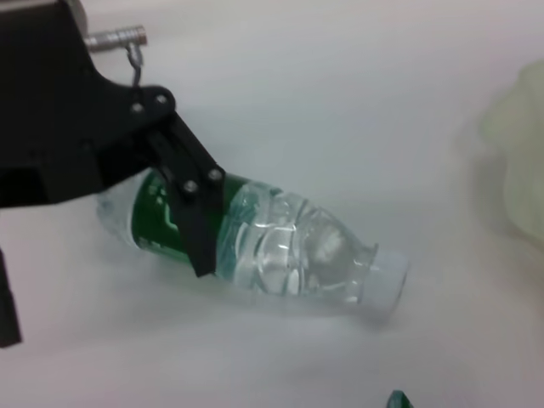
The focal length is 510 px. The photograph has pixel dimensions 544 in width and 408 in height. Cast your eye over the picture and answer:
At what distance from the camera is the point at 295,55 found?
0.460 meters

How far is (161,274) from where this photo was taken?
0.313 metres

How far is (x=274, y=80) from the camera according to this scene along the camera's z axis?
0.438m

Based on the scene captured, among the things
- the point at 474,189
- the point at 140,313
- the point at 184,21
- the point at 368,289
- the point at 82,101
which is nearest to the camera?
the point at 82,101

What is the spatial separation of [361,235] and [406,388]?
9.8cm

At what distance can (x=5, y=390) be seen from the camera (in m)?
0.270

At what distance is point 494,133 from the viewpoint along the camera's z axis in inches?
12.18

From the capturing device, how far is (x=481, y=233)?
0.325m

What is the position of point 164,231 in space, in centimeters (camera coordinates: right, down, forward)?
(-6.1, 1.4, 27.8)

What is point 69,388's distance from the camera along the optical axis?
0.270 meters

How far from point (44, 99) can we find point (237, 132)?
0.745 ft

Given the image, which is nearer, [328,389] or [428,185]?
[328,389]

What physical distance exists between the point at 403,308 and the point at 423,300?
0.044ft

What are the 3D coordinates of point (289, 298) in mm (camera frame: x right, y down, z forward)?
(7, 54, 299)

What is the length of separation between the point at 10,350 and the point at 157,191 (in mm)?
119

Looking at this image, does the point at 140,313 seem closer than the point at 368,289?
No

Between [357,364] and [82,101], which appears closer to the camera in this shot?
[82,101]

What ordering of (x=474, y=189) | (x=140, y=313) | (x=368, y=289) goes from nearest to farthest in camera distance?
(x=368, y=289), (x=140, y=313), (x=474, y=189)

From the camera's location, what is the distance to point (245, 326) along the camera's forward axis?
0.289m

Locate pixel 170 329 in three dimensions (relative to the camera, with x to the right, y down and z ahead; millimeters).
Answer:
(-60, 69, 289)

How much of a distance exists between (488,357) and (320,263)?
10.2cm

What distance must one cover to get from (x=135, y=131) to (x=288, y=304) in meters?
0.150

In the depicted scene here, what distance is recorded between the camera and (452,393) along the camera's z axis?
26.1 cm
